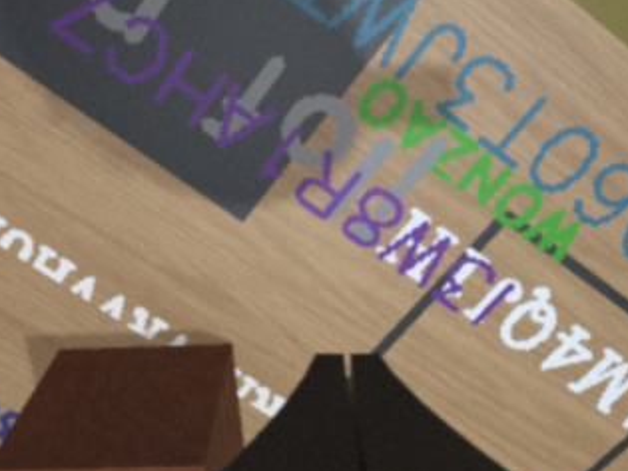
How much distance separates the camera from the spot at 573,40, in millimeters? 191
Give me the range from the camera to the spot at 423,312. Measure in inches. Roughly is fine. 9
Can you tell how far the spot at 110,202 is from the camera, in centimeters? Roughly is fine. 21
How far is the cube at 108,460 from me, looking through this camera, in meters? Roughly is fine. 0.19
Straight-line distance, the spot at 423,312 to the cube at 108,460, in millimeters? 100
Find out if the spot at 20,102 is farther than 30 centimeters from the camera no
